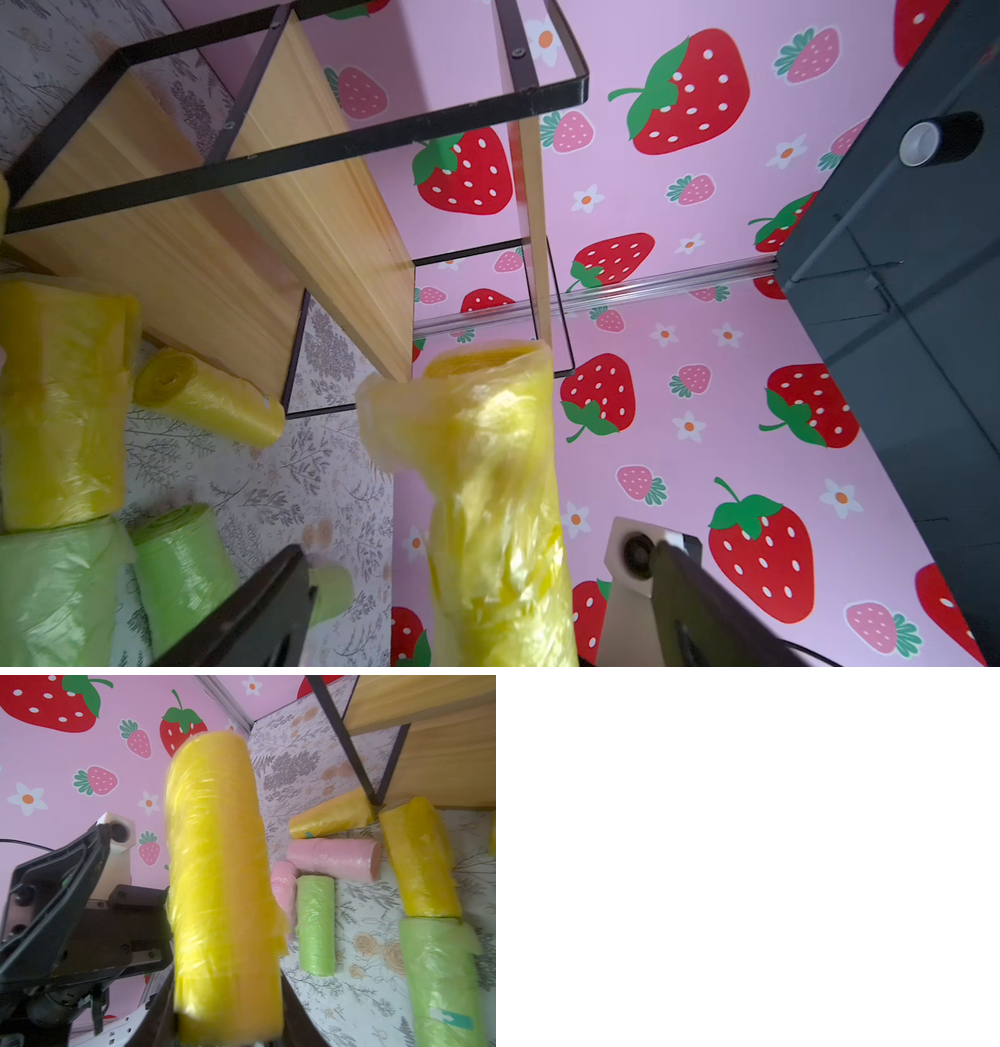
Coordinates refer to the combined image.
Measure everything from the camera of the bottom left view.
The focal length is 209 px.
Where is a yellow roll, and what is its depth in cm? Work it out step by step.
Pixel: (329, 816)
Opposite edges: (323, 802), (337, 833)
Apparent size = √((337 - 323)² + (833 - 802)²) = 34 px
Physical size ≈ 5.5 cm
Distance from the camera = focal length × physical size / apparent size = 209 × 5.5 / 34 = 33.8 cm
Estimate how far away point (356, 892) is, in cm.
32.8
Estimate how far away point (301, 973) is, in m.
0.347
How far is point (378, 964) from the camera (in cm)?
28.1
